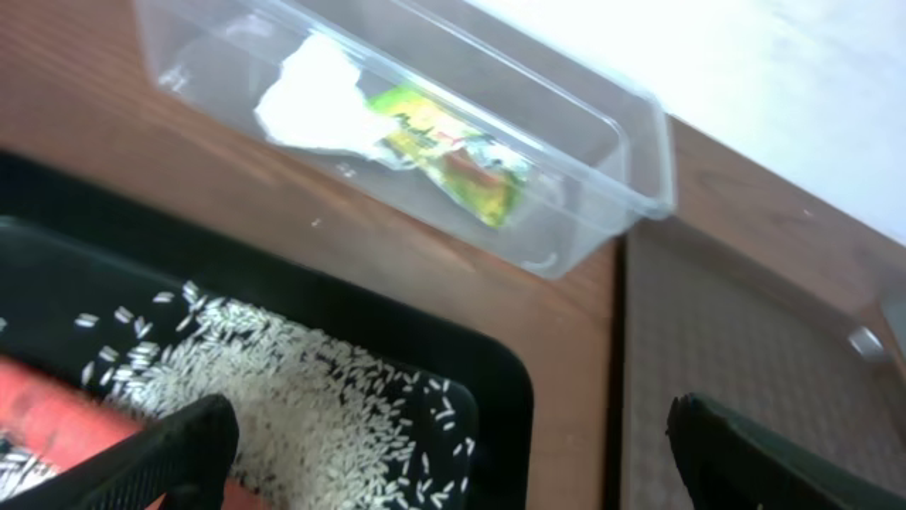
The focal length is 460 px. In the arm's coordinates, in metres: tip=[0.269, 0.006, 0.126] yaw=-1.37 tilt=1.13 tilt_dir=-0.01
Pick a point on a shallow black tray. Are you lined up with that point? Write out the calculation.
Shallow black tray: pixel (77, 233)
Spot straight below the gripper: (326, 500)
Offset right in the picture ≈ -0.130 m
Offset up in the picture ≈ 0.099 m
Picture right, in the arm's axes = (cos(yaw), sin(yaw)) = (cos(-1.37), sin(-1.37)) = (0.199, -0.980)
Picture up, in the arm's axes = (-sin(yaw), cos(yaw)) = (0.980, 0.199)
Move = offset right · picture right + offset up · picture up = -0.130 · (0.199, -0.980) + 0.099 · (0.980, 0.199) = (0.071, 0.147) m
Target = tip + move = (0.269, 0.006) + (0.071, 0.147) = (0.340, 0.153) m
Distance to move = √(0.071² + 0.147²) = 0.163 m
Lined up (within 0.02 m)? 0.163 ≥ 0.02, so no
